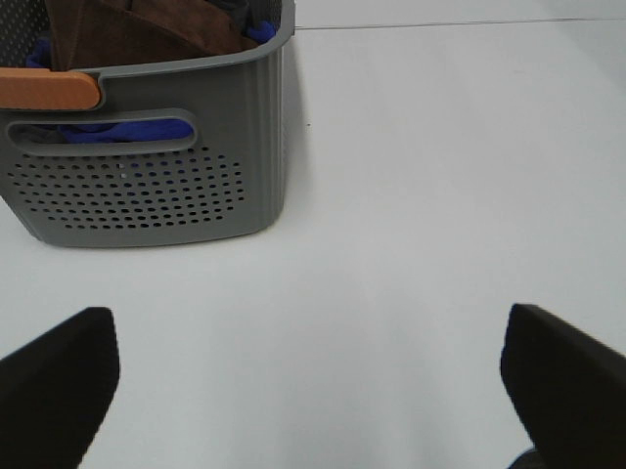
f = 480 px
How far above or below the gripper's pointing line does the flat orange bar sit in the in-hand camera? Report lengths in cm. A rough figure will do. Up by 4 centimetres
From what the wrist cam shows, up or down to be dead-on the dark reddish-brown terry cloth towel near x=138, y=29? Up
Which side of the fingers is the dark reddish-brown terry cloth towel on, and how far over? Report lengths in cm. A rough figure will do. Left by 15 centimetres
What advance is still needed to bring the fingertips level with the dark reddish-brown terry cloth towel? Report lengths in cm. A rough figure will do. 37 centimetres
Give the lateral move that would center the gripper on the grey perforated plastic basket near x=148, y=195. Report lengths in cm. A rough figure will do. Left by 12 centimetres
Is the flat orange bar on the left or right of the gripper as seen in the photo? Left
